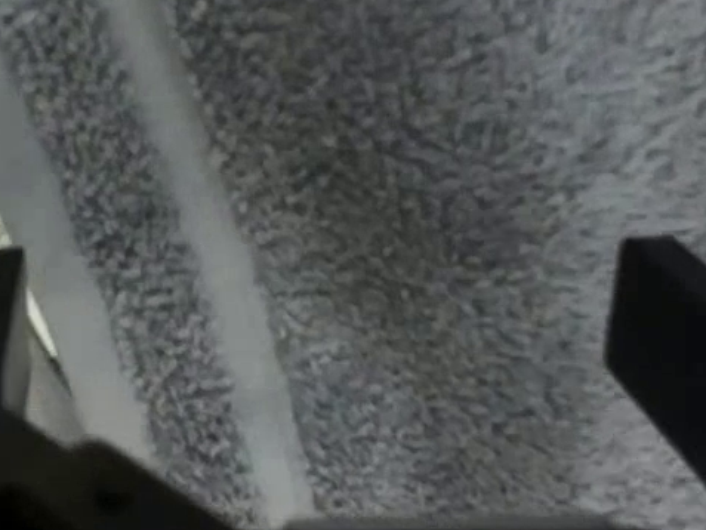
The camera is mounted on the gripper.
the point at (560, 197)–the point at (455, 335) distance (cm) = 3.2
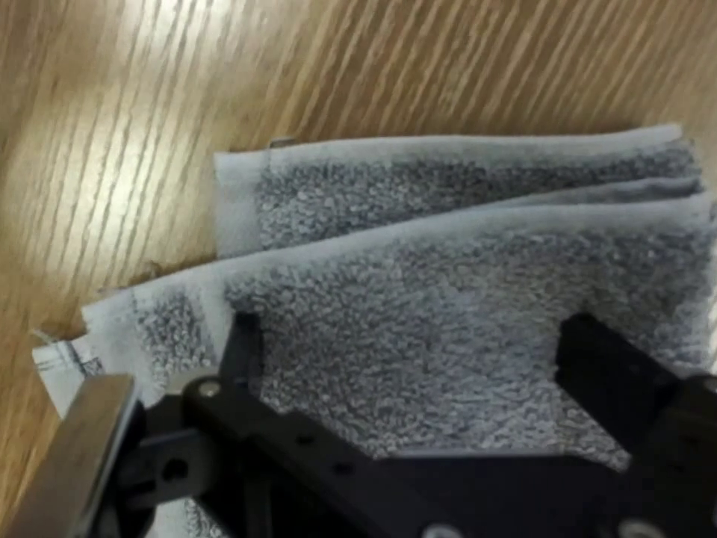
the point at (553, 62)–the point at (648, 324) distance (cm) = 7.7
